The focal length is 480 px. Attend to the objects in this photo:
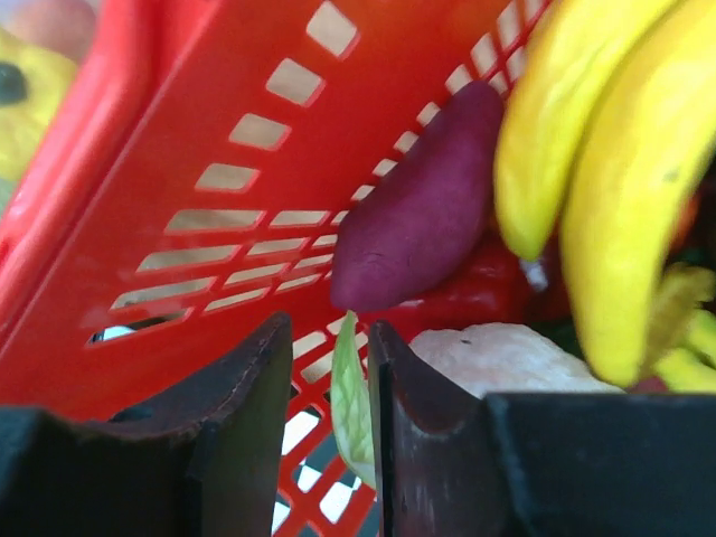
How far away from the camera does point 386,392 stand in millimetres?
92

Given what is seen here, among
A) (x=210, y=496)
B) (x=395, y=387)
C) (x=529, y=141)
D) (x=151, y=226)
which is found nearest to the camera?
(x=210, y=496)

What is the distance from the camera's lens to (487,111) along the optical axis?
193 mm

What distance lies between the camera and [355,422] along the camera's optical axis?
0.163 metres

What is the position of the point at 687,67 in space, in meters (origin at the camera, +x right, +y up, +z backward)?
(0.094, 0.057, -0.137)

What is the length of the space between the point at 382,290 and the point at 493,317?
0.058 metres

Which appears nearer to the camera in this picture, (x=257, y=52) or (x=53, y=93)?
(x=257, y=52)

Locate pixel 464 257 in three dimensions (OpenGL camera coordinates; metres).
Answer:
(0.046, 0.005, -0.208)

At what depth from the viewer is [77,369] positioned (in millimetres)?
138

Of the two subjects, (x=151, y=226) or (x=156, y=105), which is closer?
(x=156, y=105)

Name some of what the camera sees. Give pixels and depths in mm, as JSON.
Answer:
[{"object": "green leaf", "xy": [352, 403], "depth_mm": 165}]

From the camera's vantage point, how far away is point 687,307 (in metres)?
0.202

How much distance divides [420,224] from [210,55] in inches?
4.57

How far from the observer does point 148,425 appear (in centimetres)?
6.6

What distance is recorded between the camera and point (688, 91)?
0.139 metres

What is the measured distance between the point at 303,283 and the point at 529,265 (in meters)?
0.103

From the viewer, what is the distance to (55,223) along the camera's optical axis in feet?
0.317

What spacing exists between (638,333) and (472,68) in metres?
0.115
